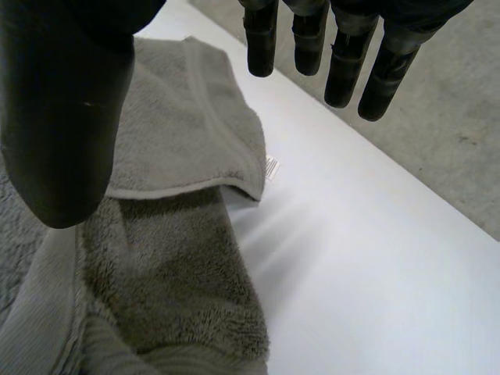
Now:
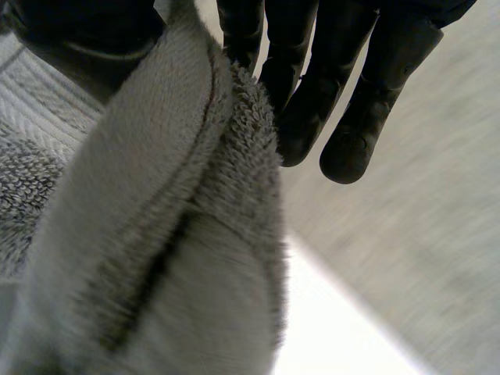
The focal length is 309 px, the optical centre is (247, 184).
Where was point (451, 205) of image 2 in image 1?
out of view
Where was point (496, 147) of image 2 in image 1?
out of view
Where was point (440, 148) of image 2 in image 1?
out of view
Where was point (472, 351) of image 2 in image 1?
[495, 161]
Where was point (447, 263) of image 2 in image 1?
[484, 80]
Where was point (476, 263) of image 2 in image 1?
out of view
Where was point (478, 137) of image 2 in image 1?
out of view
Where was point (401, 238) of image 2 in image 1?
[437, 61]
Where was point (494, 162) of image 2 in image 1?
out of view
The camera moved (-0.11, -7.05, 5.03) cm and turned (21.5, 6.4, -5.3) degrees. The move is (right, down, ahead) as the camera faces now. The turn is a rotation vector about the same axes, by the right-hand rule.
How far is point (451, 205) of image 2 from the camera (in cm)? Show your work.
Same point in image 1: out of view, so can't triangulate
Depth ≈ 52.5 cm
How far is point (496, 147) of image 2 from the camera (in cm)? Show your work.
Same point in image 1: out of view, so can't triangulate
Depth ≈ 49.7 cm
